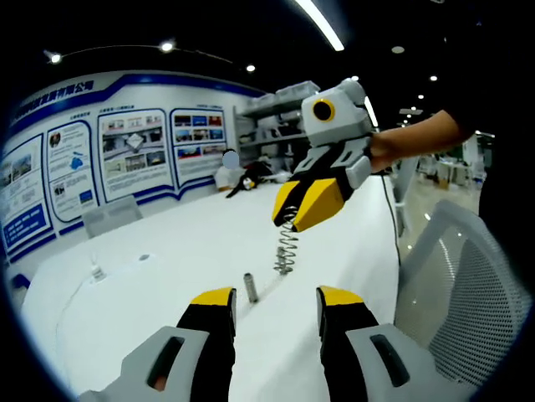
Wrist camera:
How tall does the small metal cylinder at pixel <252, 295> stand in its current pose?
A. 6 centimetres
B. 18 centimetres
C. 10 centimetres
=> A.
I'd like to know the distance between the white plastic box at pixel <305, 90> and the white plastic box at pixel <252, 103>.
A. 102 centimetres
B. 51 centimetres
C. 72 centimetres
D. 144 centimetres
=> A.
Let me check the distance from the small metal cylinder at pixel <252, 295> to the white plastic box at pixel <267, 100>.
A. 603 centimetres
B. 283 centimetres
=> B.
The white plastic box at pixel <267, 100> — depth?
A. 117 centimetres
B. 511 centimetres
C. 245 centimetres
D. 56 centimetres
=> C.
